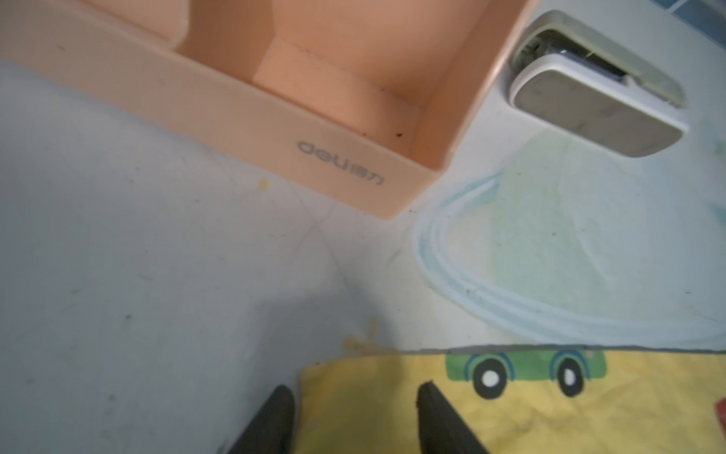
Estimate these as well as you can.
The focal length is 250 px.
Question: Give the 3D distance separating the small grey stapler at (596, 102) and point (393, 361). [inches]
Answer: 6.9 in

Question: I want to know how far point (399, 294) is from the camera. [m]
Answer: 0.120 m

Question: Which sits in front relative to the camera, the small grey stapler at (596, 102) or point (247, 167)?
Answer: point (247, 167)

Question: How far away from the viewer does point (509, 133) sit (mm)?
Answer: 158 mm

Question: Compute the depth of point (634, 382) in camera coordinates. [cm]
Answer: 13.7 cm

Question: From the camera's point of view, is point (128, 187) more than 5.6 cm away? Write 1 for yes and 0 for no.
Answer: 1

